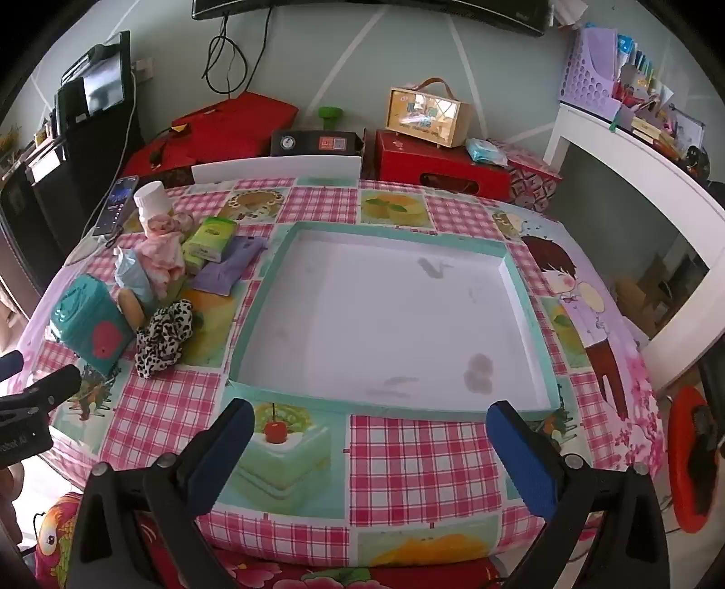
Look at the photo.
the spot at pixel (379, 410) observed depth (mm):
214
the spot at pixel (410, 478) observed depth (mm):
187
the spot at pixel (538, 140) observed depth (mm):
653
the spot at pixel (355, 455) observed depth (mm):
198
the spot at pixel (586, 220) observed depth (mm):
844
the spot at pixel (146, 220) observed depth (mm):
295
the spot at pixel (154, 402) camera range (mm):
203
